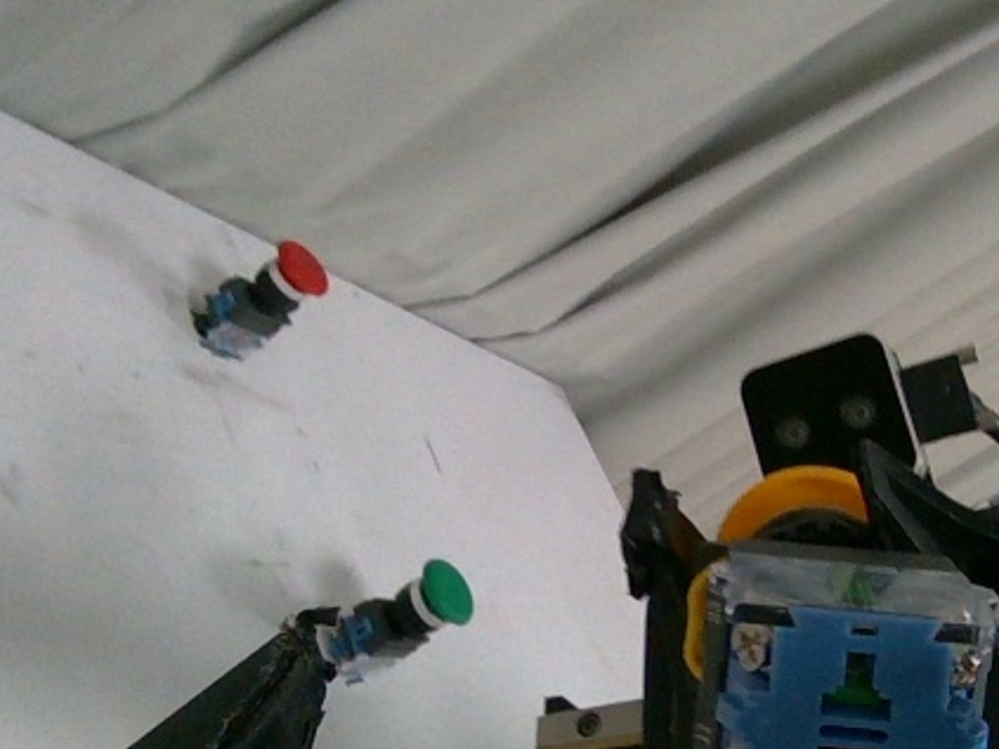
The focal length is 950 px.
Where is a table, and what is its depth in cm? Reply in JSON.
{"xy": [29, 520], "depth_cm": 38.7}
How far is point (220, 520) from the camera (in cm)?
49.0
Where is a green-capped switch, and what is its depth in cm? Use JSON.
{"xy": [395, 620], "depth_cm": 49.3}
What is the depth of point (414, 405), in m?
0.765
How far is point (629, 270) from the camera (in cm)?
92.2
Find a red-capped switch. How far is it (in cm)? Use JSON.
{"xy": [260, 298], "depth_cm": 54.7}
